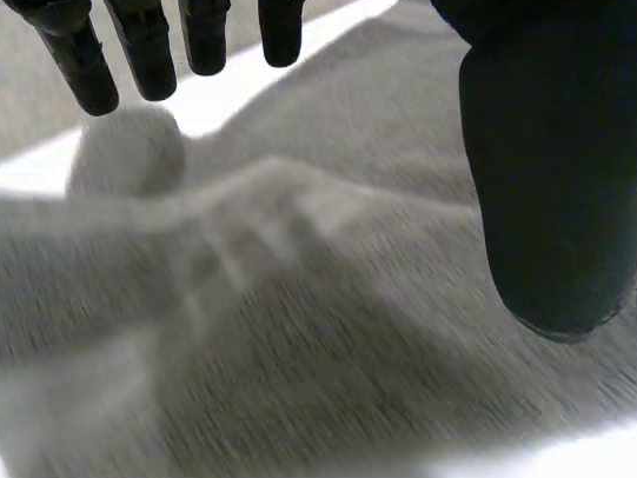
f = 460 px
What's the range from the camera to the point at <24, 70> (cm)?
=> 58.7 centimeters
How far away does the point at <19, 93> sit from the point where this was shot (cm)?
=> 59.6 centimeters
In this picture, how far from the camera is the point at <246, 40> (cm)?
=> 70.2 centimeters
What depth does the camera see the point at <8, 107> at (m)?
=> 0.597 meters
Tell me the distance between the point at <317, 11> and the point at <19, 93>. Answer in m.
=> 0.453 meters
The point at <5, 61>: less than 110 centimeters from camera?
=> yep
